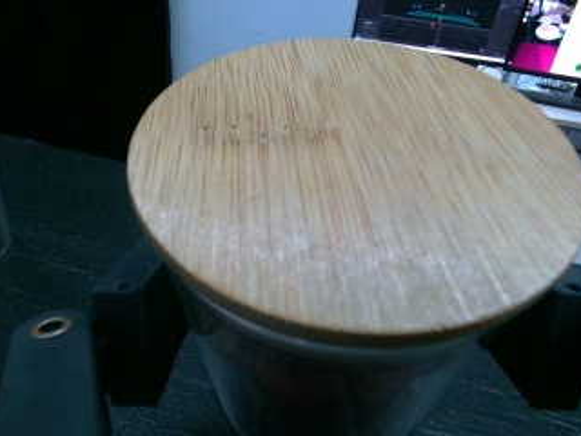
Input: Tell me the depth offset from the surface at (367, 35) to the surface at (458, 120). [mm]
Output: about -1739 mm
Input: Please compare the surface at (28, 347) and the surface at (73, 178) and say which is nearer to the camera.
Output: the surface at (28, 347)
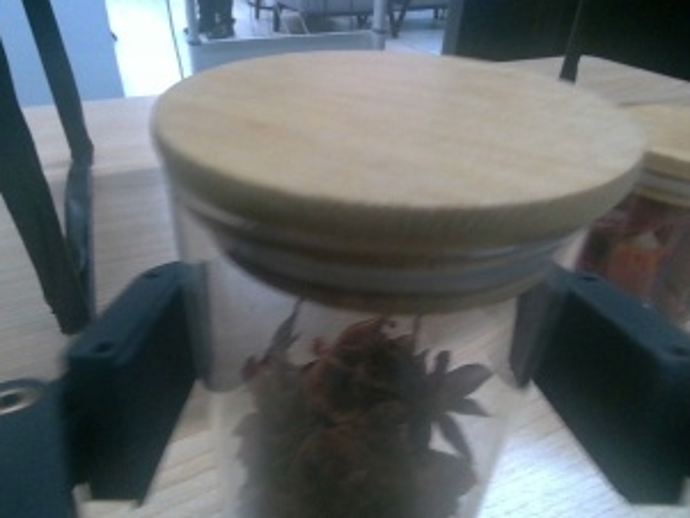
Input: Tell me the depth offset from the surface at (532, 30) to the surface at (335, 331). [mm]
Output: about -1262 mm
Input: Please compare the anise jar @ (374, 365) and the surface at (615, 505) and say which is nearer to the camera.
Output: the anise jar @ (374, 365)
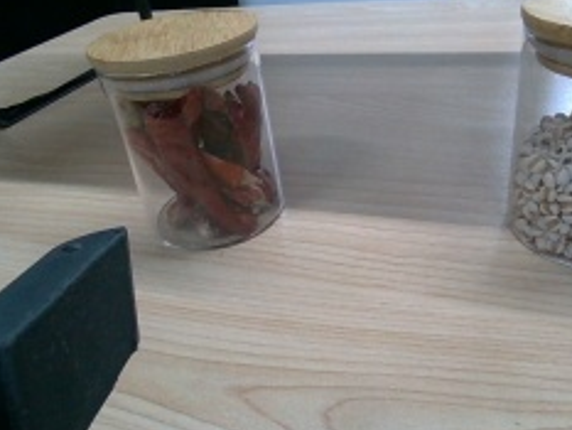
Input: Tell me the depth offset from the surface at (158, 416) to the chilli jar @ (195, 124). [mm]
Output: about 48 mm
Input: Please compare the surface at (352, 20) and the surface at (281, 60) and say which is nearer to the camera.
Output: the surface at (281, 60)
